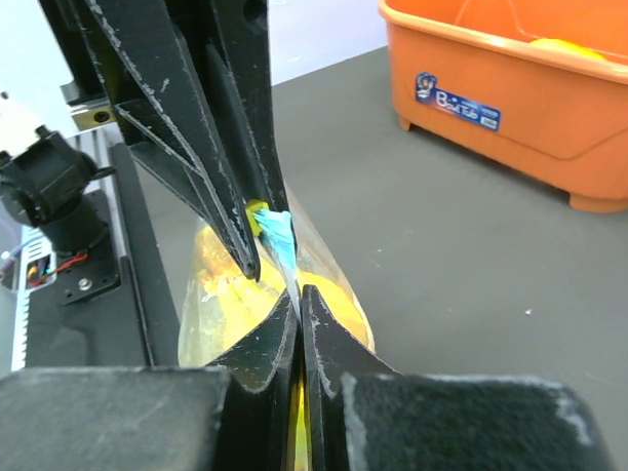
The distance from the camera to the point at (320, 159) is 23 in.
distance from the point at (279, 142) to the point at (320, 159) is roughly 3 in
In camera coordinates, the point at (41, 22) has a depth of 24 in.
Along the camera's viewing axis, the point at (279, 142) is 24 in out.
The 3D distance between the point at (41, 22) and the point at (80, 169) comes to 13 in.
